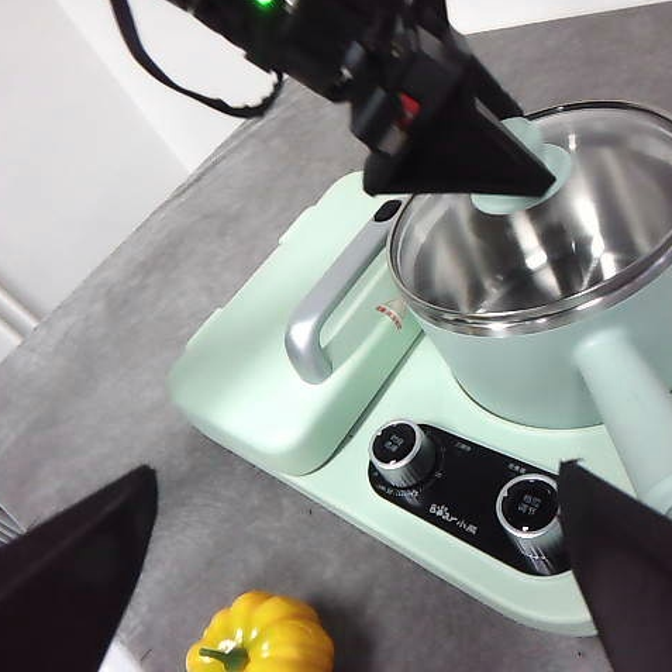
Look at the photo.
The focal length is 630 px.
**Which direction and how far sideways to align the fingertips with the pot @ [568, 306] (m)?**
0.088 to the right

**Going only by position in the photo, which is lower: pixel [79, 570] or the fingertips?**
pixel [79, 570]

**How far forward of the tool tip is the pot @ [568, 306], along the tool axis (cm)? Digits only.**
14.9

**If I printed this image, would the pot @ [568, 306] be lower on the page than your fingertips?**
no

